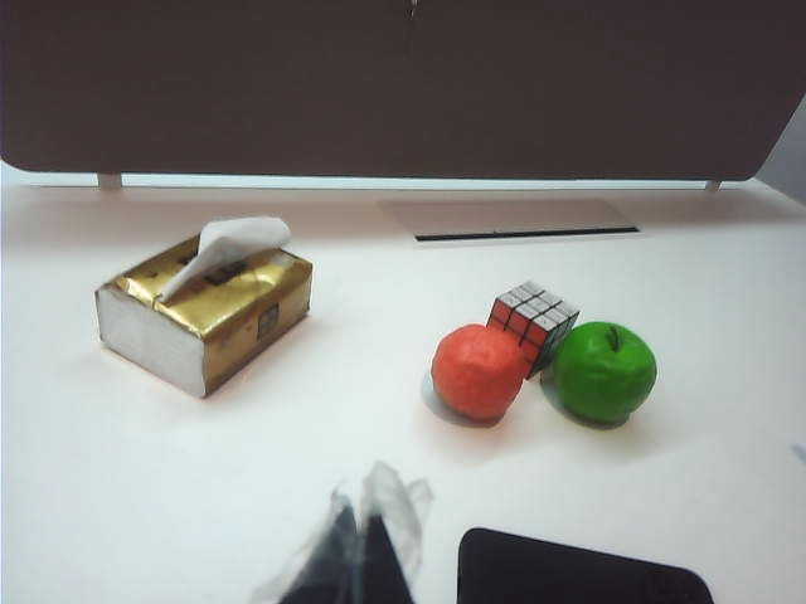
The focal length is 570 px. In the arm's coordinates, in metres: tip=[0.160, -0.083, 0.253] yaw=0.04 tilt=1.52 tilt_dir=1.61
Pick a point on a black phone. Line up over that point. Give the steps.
Black phone: at (505, 569)
Where the gripper would land: below the image
Error right in the image: about 0.102 m
Error up in the image: about 0.149 m
Image right, in the arm's axes = (cos(yaw), sin(yaw)) = (cos(0.04), sin(0.04)) = (0.999, 0.040)
Image up, in the arm's axes = (-sin(yaw), cos(yaw)) = (-0.040, 0.999)
Move = error right * image right + error up * image up = 0.102 * (0.999, 0.040) + 0.149 * (-0.040, 0.999) = (0.096, 0.153) m
Goal = tip + move = (0.160, -0.083) + (0.096, 0.153) = (0.256, 0.070) m
Length of the move = sqrt(0.096^2 + 0.153^2) = 0.181 m
Lined up before moving (within 0.02 m)? 0.181 >= 0.02, so no
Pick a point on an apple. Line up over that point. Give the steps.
Apple: at (606, 370)
Where the gripper would land: below the image
Error right in the image: about 0.187 m
Error up in the image: about 0.293 m
Image right, in the arm's axes = (cos(yaw), sin(yaw)) = (cos(0.04), sin(0.04)) = (0.999, 0.040)
Image up, in the arm's axes = (-sin(yaw), cos(yaw)) = (-0.040, 0.999)
Move = error right * image right + error up * image up = 0.187 * (0.999, 0.040) + 0.293 * (-0.040, 0.999) = (0.175, 0.300) m
Goal = tip + move = (0.160, -0.083) + (0.175, 0.300) = (0.335, 0.217) m
Length of the move = sqrt(0.175^2 + 0.300^2) = 0.347 m
Lined up before moving (within 0.02 m)? 0.347 >= 0.02, so no
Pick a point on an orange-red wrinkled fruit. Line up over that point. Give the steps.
Orange-red wrinkled fruit: at (480, 368)
Where the gripper would land: below the image
Error right in the image: about 0.084 m
Error up in the image: about 0.270 m
Image right, in the arm's axes = (cos(yaw), sin(yaw)) = (cos(0.04), sin(0.04)) = (0.999, 0.040)
Image up, in the arm's axes = (-sin(yaw), cos(yaw)) = (-0.040, 0.999)
Move = error right * image right + error up * image up = 0.084 * (0.999, 0.040) + 0.270 * (-0.040, 0.999) = (0.073, 0.273) m
Goal = tip + move = (0.160, -0.083) + (0.073, 0.273) = (0.233, 0.190) m
Length of the move = sqrt(0.073^2 + 0.273^2) = 0.283 m
Lined up before moving (within 0.02 m)? 0.283 >= 0.02, so no
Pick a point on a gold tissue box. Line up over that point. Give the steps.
Gold tissue box: at (194, 339)
Where the gripper would land: below the image
Error right in the image: about -0.117 m
Error up in the image: about 0.255 m
Image right, in the arm's axes = (cos(yaw), sin(yaw)) = (cos(0.04), sin(0.04)) = (0.999, 0.040)
Image up, in the arm's axes = (-sin(yaw), cos(yaw)) = (-0.040, 0.999)
Move = error right * image right + error up * image up = -0.117 * (0.999, 0.040) + 0.255 * (-0.040, 0.999) = (-0.127, 0.250) m
Goal = tip + move = (0.160, -0.083) + (-0.127, 0.250) = (0.033, 0.167) m
Length of the move = sqrt((-0.127)^2 + 0.250^2) = 0.280 m
Lined up before moving (within 0.02 m)? 0.280 >= 0.02, so no
